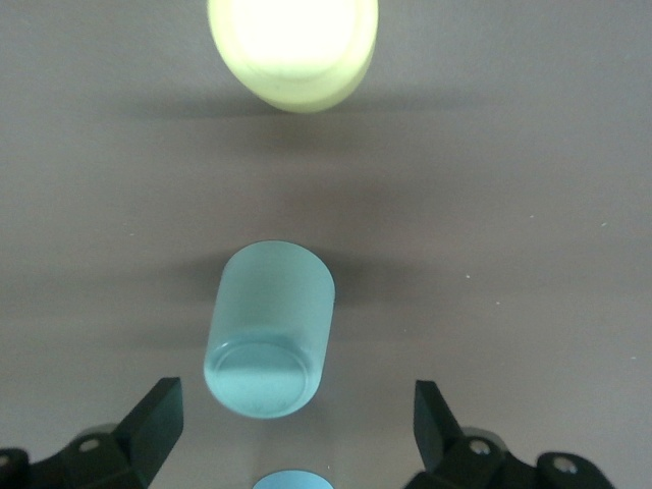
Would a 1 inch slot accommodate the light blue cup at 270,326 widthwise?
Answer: no
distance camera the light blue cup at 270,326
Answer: 7.1 inches
